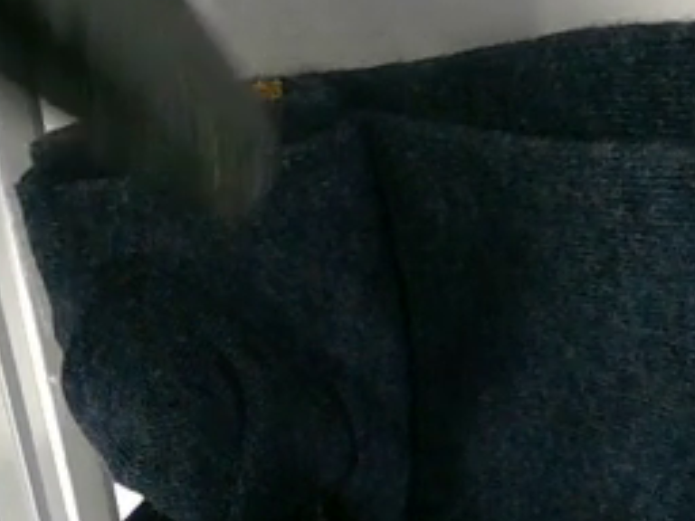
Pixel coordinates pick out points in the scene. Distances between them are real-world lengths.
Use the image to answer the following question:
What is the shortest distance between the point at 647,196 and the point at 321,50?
0.163 feet

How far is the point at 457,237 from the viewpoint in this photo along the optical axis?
0.123m

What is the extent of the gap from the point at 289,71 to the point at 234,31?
1.0 centimetres

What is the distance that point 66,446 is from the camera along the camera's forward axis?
0.227 metres

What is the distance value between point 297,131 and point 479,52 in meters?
0.023

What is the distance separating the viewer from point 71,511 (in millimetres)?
237

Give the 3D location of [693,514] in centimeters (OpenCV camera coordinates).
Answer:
(3.6, 2.6, 11.1)

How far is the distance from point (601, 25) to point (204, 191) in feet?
0.173

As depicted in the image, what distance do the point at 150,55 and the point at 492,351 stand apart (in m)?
0.068

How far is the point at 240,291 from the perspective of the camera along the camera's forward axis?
0.127 metres

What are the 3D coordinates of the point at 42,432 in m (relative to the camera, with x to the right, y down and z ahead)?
(-0.068, 0.038, 0.232)

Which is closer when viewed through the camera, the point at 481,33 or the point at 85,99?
the point at 85,99

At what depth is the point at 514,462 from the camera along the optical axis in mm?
125

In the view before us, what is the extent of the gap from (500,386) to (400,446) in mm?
18

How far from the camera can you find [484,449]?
0.421ft

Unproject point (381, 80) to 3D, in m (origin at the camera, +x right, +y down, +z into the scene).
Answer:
(0.004, -0.021, 0.127)

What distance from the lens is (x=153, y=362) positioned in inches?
4.85

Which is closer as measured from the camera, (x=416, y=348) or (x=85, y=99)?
(x=85, y=99)

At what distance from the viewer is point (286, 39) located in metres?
0.141

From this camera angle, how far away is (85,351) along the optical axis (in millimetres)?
126

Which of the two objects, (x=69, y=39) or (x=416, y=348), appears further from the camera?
(x=416, y=348)
